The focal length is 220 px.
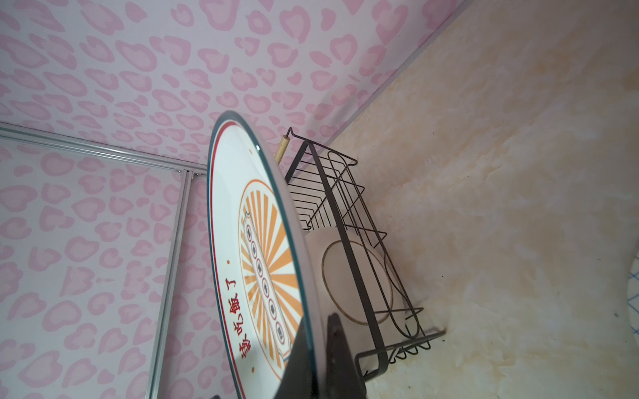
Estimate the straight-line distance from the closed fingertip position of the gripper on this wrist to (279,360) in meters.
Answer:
0.078

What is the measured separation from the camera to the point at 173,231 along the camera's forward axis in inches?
30.04

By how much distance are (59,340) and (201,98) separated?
0.709m

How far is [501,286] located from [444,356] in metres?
0.135

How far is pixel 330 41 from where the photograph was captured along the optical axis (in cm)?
46.6

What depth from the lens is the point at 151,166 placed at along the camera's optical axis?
2.650ft

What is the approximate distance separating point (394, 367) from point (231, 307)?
0.360 meters

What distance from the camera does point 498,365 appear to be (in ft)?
0.930

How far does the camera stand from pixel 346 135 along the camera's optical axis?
644mm

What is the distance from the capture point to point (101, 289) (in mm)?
657

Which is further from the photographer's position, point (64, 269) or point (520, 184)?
point (64, 269)

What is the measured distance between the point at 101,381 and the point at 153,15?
2.808ft

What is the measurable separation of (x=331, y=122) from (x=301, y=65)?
0.200 metres

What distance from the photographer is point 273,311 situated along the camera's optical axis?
0.482 ft

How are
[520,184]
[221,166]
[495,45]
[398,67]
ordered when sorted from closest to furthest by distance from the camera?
[221,166]
[520,184]
[495,45]
[398,67]

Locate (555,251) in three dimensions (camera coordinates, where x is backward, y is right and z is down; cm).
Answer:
(-25.3, 27.0, 5.4)

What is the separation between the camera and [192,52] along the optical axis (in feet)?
1.586

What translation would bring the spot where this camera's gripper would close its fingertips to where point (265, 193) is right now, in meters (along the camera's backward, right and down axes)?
(-0.037, -0.030, -0.054)

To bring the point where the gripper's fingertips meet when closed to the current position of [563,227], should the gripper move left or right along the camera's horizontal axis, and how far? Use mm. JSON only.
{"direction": "right", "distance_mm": 277}

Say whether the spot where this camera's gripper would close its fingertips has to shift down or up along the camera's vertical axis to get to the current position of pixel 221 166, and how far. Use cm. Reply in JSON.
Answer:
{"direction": "up", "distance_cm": 7.5}

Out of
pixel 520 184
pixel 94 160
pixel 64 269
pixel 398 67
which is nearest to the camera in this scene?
pixel 520 184

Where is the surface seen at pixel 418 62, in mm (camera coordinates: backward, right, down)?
(-457, 205, -266)

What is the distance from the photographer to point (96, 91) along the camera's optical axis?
1.847 ft

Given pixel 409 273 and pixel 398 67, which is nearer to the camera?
pixel 409 273

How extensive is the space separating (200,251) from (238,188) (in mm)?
769

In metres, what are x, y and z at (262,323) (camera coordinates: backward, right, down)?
(-0.171, -0.042, 0.088)
